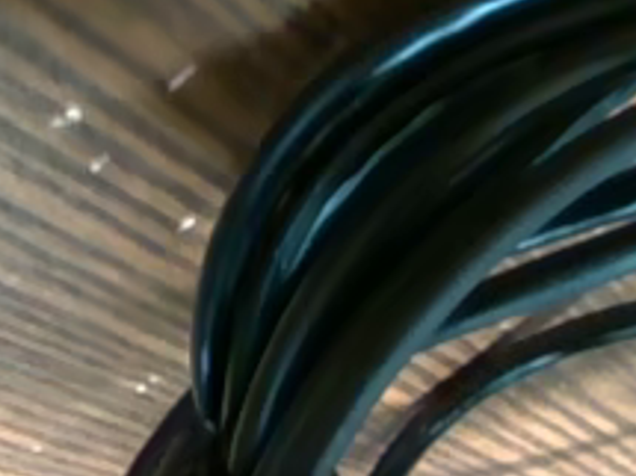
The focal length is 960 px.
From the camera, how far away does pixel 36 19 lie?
7.6cm

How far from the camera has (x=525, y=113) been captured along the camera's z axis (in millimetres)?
85

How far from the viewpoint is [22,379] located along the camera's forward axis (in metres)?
0.112

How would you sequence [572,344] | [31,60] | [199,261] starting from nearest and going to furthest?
1. [31,60]
2. [199,261]
3. [572,344]

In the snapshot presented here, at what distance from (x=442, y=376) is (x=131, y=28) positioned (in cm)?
7.7

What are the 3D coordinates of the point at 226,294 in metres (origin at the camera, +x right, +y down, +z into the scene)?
(-0.009, 0.005, 0.096)

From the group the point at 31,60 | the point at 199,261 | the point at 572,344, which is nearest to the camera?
the point at 31,60

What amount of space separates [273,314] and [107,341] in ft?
0.096

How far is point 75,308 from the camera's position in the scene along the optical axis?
105 mm

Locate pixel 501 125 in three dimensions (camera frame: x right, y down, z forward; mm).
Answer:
(16, -10, 85)

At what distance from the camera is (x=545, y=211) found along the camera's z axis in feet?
0.272

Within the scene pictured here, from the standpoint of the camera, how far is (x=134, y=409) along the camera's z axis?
0.124 m

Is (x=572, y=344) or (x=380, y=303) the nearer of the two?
(x=380, y=303)

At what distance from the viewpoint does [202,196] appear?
0.099 m

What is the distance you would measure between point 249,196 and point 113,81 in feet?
0.056

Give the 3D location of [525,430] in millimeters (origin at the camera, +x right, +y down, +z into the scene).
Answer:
(34, 31, 165)

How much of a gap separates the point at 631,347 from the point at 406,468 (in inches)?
1.61

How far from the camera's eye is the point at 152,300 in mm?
109

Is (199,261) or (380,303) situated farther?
(199,261)

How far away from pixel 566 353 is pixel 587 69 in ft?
0.193

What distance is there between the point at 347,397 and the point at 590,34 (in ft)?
0.127

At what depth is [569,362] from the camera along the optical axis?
0.495ft

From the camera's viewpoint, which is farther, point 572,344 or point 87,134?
point 572,344
